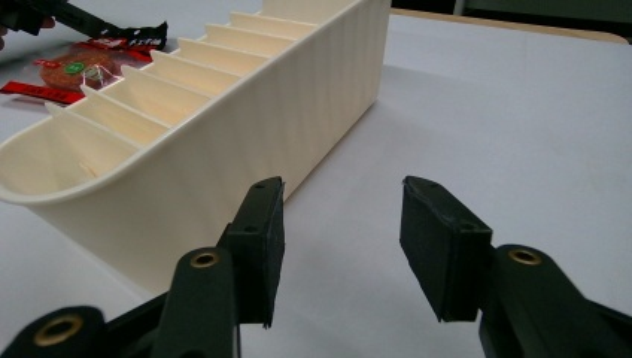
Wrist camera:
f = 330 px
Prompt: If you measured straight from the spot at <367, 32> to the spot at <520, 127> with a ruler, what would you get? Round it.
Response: 0.14 meters

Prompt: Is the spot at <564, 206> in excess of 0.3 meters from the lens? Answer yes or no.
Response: no

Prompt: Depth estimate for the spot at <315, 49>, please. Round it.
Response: 0.15 meters

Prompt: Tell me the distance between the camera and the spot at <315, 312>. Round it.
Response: 0.15 meters

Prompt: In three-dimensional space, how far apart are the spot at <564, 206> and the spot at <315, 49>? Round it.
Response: 0.17 meters

